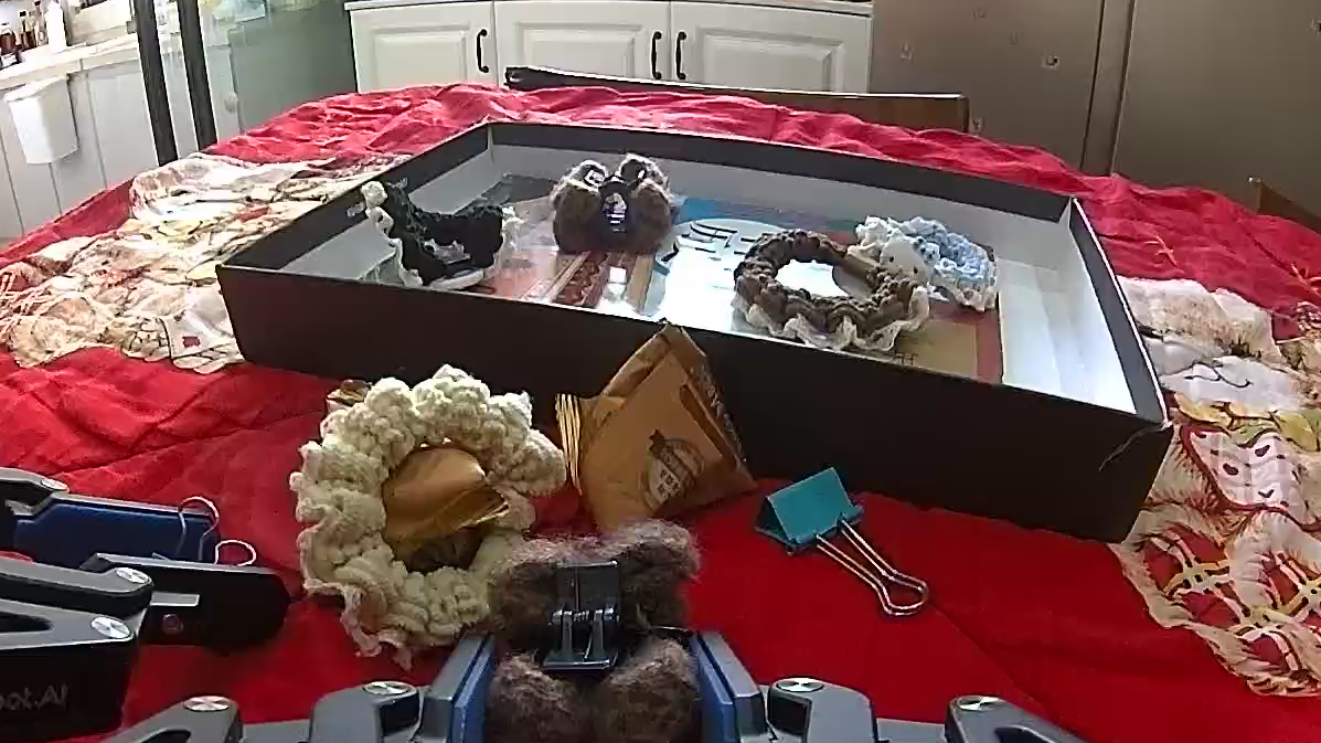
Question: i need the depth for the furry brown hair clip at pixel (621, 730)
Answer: 5.0 in

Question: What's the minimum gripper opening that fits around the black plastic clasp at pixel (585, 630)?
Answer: 0.5 in

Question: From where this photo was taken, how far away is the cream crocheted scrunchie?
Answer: 6.9 in

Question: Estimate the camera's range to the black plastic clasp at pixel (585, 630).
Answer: 5.5 in

